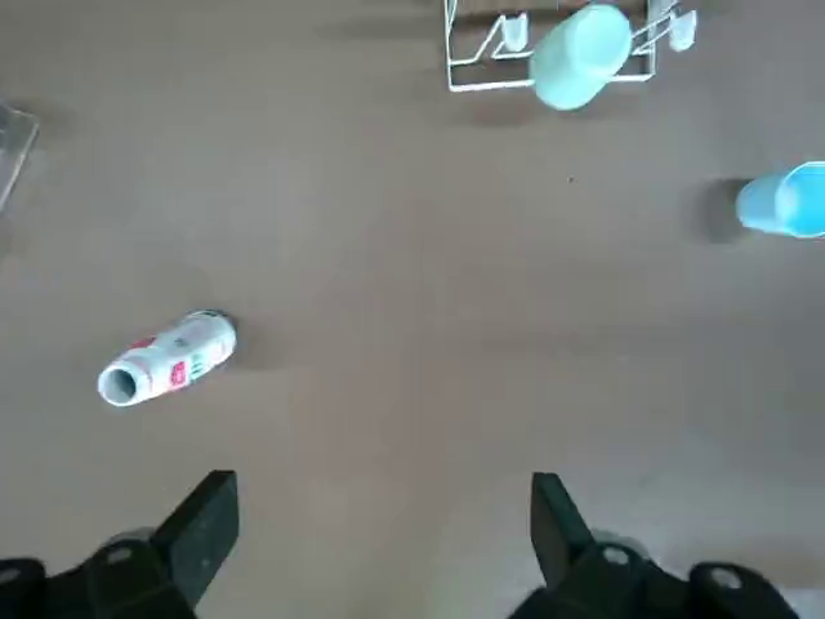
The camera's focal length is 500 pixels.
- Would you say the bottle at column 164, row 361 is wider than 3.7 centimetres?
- Yes
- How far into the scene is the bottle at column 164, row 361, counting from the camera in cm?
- The distance from the camera to the bottle at column 164, row 361 is 45.9 centimetres.
